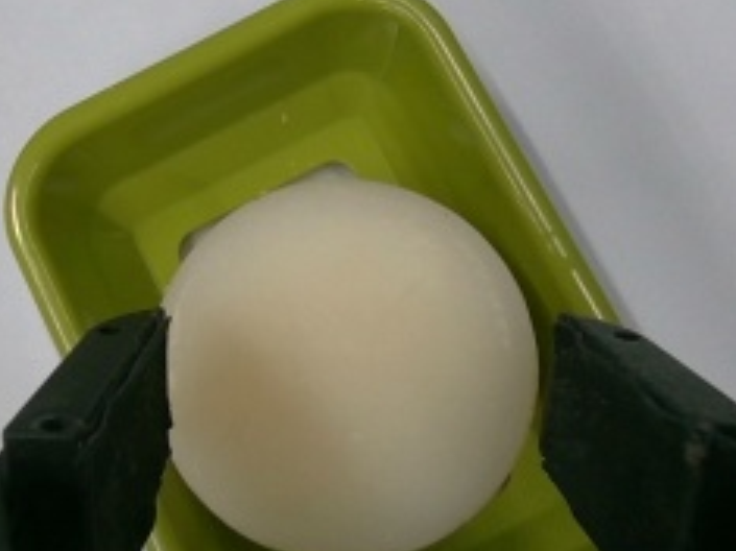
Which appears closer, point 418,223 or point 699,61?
point 418,223

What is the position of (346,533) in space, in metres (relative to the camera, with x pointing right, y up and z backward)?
(-0.003, -0.034, -0.088)

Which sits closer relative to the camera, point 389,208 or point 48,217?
point 389,208

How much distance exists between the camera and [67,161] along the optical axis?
0.418 ft

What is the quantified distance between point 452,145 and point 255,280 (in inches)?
2.36

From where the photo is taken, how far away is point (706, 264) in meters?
0.16

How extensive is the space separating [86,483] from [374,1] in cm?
10.3

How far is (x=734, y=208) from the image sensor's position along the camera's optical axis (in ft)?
0.53

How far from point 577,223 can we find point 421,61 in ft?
0.18

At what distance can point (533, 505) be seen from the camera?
5.58 inches

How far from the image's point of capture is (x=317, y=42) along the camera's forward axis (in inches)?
5.34

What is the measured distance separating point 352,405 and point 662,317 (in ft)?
0.32

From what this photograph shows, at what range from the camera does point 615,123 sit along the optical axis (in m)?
0.17

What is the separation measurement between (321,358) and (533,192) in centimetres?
5.8

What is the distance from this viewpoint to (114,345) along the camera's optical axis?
0.254 ft

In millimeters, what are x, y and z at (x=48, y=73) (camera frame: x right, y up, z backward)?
(-80, 51, -164)

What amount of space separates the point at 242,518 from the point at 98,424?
0.03m

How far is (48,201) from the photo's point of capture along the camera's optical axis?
4.98 inches

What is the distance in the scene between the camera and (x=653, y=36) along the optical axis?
0.17 m

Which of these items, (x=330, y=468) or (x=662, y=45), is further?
(x=662, y=45)

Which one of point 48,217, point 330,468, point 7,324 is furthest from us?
point 7,324

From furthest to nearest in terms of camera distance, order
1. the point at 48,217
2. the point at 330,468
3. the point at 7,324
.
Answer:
the point at 7,324, the point at 48,217, the point at 330,468

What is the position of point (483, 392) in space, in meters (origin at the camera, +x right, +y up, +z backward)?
(0.014, -0.015, -0.088)
